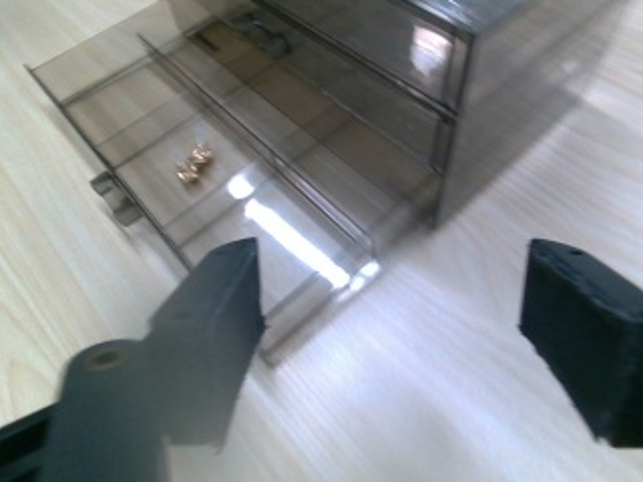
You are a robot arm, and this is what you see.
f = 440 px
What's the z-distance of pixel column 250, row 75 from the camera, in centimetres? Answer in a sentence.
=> Seen from the camera, pixel column 250, row 75 lies at a depth of 27.8 cm.
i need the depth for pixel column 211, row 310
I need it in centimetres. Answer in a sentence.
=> In this image, the depth of pixel column 211, row 310 is roughly 7.4 cm.
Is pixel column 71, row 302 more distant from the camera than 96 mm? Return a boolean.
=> True
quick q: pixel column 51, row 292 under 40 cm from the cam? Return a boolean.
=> True
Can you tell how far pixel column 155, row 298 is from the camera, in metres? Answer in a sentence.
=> Seen from the camera, pixel column 155, row 298 lies at a depth of 0.206 m.
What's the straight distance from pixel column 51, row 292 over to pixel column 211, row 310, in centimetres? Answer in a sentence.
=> Measured in 3D, the distance from pixel column 51, row 292 to pixel column 211, row 310 is 17.8 cm.
